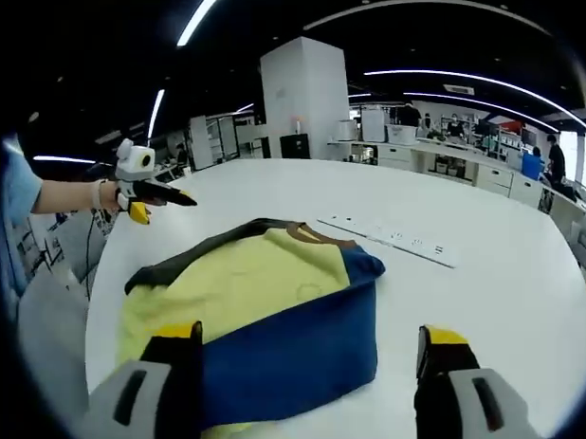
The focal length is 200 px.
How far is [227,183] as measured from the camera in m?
0.919

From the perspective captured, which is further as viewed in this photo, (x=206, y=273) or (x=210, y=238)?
(x=210, y=238)

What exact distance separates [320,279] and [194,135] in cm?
655.0

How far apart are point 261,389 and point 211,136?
676.1 cm

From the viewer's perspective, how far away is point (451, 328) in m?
0.148

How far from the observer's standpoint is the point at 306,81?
240.4cm

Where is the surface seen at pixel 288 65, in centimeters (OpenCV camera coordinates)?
(-11.5, -244.8, 248.6)

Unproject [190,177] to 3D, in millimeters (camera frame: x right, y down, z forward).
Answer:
(-809, -336, 1402)

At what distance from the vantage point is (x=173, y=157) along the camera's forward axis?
4941 mm

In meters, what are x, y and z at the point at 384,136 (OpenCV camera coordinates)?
(1.038, -0.987, 2.001)

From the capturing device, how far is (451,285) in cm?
20.2

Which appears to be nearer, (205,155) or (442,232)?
(442,232)

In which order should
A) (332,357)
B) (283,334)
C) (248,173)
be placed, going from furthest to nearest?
(248,173), (283,334), (332,357)

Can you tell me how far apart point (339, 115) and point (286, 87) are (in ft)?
3.226

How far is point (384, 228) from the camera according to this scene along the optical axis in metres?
0.362

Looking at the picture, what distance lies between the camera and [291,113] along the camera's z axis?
2.793 m

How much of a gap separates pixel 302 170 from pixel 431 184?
0.557 meters

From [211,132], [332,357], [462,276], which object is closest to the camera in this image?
[332,357]

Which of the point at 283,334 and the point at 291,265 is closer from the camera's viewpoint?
the point at 283,334

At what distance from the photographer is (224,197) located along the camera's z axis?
70.1cm

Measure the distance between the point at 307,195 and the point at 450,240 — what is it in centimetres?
39.8

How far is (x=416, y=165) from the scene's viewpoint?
197.4 centimetres

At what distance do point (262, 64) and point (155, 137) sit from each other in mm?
3983
